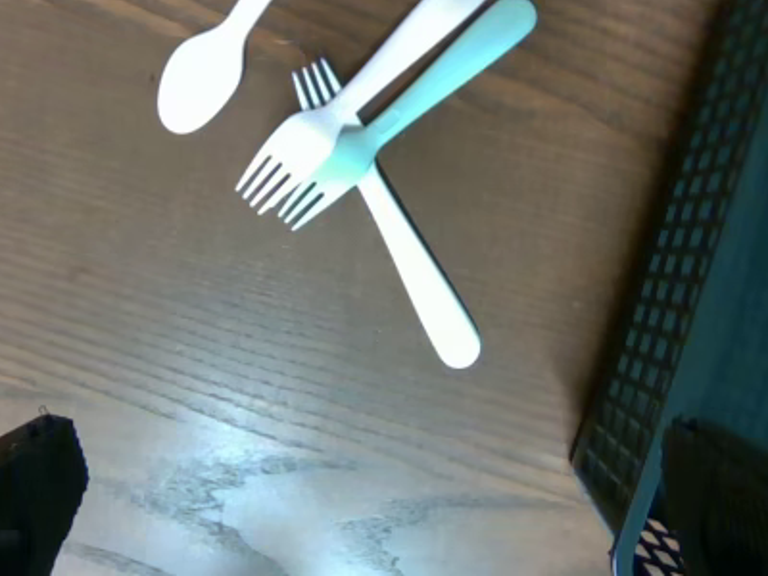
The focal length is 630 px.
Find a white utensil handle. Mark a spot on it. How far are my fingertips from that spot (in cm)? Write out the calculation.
Where the fingertips would meet: pixel (358, 451), depth ≈ 9.5 cm
White utensil handle: pixel (440, 308), depth ≈ 30.5 cm
Forward = object depth - fingertip depth = 30.5 - 9.5 = 21.0 cm
Right of the fingertips ≈ 3.8 cm
Down from the fingertips ≈ 0.4 cm
Distance = √(forward² + right² + down²) = √(21.0² + 3.8² + 0.4²) = 21.3 cm
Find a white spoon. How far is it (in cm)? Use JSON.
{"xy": [200, 77], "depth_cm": 29.5}
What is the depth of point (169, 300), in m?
0.298
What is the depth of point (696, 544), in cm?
8.6
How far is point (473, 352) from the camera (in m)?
0.306
